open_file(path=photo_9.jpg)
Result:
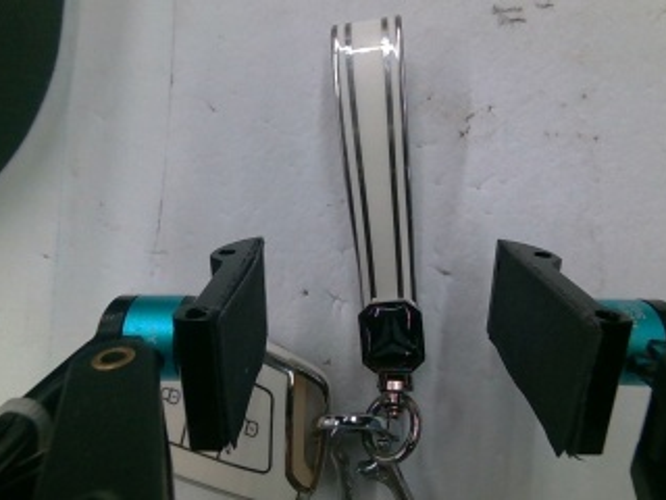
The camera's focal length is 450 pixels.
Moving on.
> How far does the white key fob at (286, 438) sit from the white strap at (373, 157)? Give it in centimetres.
7.5 centimeters
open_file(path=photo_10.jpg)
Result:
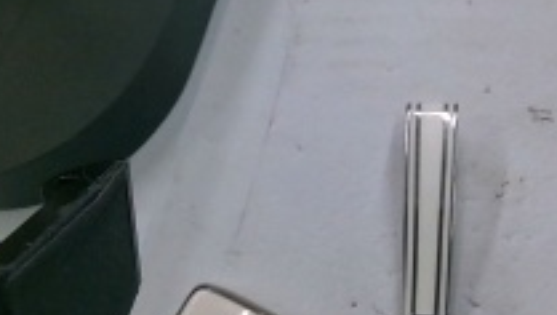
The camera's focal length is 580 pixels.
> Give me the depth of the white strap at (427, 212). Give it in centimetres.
19.2 centimeters
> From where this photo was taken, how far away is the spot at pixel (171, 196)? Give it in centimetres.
22.6 centimeters
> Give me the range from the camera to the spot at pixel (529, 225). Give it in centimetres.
18.9 centimeters
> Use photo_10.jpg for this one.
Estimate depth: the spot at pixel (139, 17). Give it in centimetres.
26.8 centimeters
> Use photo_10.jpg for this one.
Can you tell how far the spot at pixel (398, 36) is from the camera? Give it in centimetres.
23.4 centimeters
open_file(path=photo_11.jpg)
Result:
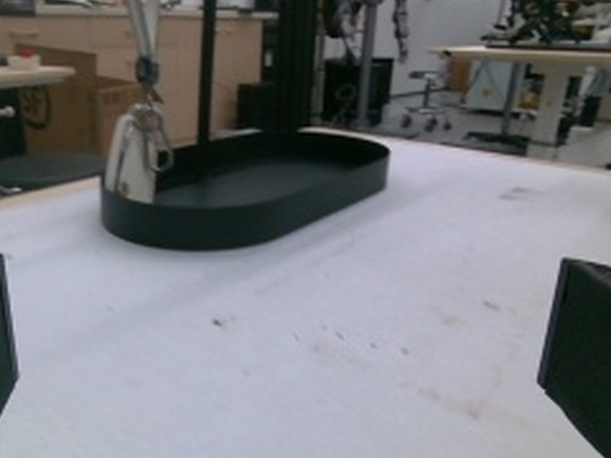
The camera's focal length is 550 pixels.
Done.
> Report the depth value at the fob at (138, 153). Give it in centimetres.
37.4 centimeters
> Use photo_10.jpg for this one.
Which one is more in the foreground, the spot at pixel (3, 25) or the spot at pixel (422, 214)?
the spot at pixel (422, 214)
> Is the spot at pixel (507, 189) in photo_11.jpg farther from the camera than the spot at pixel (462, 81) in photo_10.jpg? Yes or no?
yes
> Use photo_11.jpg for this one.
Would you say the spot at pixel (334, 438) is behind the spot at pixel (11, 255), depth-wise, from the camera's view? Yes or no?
no
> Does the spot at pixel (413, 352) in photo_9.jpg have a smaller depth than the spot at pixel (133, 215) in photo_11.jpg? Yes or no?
yes
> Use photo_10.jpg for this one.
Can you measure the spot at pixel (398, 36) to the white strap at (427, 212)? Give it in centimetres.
8.0 centimeters
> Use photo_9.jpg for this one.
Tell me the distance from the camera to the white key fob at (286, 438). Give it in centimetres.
11.3 centimeters
